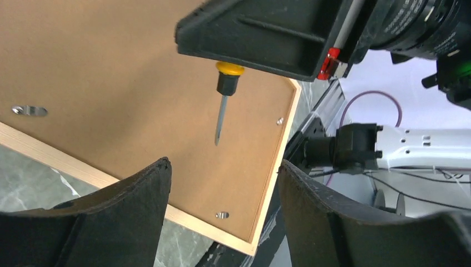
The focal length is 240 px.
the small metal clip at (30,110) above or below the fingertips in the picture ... above
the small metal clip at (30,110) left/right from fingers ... 16.9 cm left
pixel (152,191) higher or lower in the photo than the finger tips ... lower
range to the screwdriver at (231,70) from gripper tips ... 5.8 cm
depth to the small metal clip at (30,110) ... 20.2 cm
